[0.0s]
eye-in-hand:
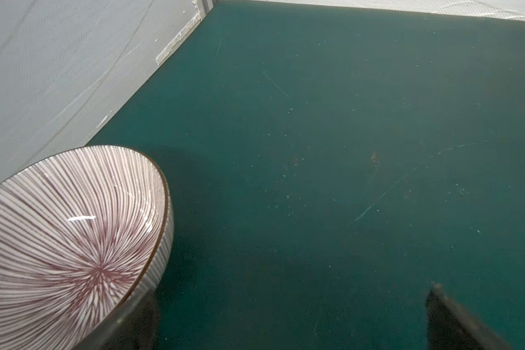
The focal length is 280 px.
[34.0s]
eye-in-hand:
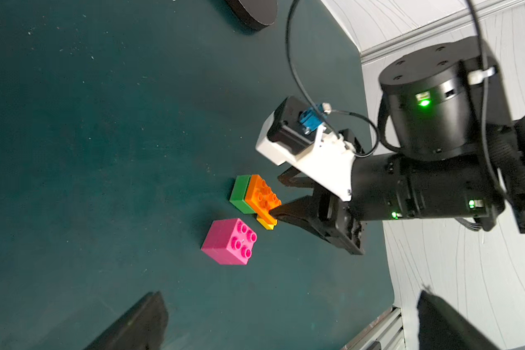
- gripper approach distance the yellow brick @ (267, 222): 20.3 cm.
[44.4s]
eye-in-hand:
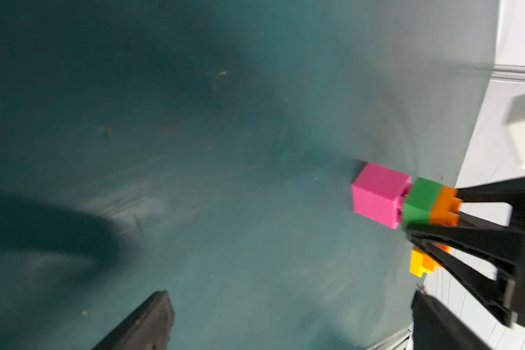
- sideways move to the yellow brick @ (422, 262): Right 10.6 cm.
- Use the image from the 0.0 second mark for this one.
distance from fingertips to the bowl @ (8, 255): 17.7 cm.
